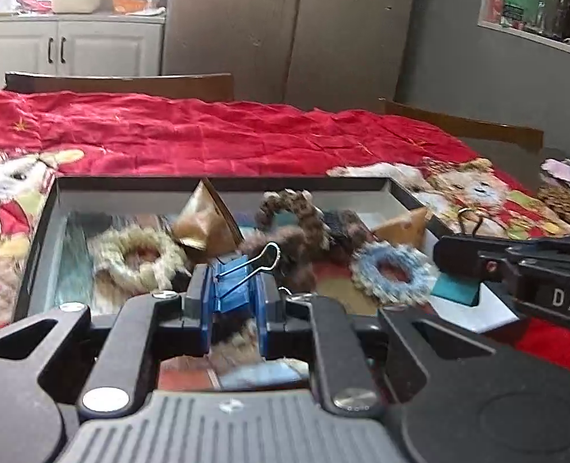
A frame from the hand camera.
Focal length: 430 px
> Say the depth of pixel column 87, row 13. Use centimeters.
155.0
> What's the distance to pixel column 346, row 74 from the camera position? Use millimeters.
1533
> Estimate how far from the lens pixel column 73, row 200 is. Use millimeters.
320
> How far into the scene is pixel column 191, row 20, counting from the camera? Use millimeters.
1287
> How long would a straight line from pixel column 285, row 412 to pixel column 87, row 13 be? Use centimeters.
197.2
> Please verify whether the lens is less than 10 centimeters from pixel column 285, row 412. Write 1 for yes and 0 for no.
1
